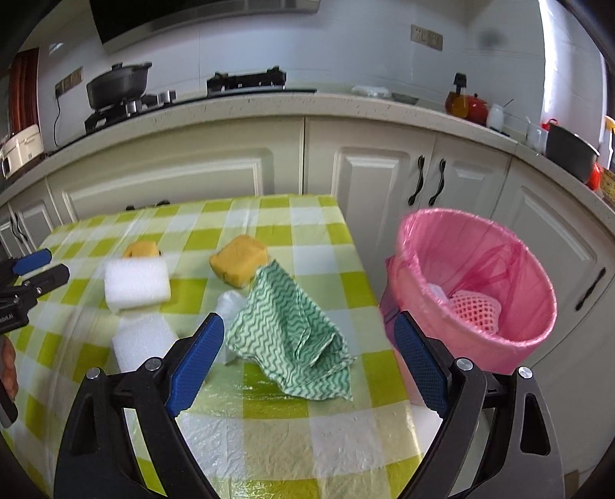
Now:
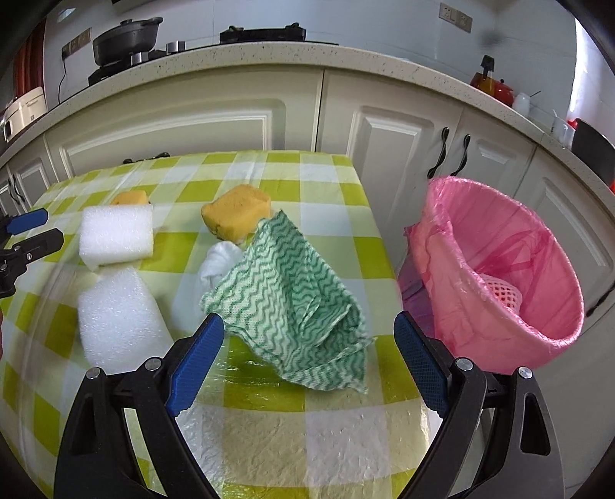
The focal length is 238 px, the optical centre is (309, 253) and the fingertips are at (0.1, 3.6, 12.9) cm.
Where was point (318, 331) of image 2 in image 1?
[310, 355]
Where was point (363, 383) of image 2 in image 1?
[348, 393]
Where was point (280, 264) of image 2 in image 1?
[276, 303]
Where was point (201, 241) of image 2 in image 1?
[211, 286]
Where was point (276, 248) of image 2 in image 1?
[272, 290]
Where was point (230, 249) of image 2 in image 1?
[235, 297]
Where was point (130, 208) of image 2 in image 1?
[146, 260]
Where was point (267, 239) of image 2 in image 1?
[264, 284]
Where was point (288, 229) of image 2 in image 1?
[281, 275]
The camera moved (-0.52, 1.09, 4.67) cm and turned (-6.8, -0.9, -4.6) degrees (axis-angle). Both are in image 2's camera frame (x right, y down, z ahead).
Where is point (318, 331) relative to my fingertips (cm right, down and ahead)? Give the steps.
In image 1: (310, 355)
Lens distortion: too large to triangulate
Depth by eye ~ 14.8 cm
Right of the camera ~ 0.6 cm
Down from the camera ~ 5.0 cm
Offset = (right, down, depth) - fingertips = (0.6, 5.0, 14.8) - (0.1, 3.6, 12.9) = (0.5, 1.4, 1.9) cm
Would closing now pinch that exact spot? no
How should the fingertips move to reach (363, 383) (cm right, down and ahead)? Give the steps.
In image 1: (348, 393)
Lens distortion: too large to triangulate
Depth by eye ~ 14.5 cm
Right of the camera ~ 3.8 cm
Down from the camera ~ 9.0 cm
Offset = (right, down, depth) - fingertips = (3.8, 9.0, 14.5) - (0.1, 3.6, 12.9) = (3.7, 5.4, 1.6) cm
Would closing now pinch that exact spot? no
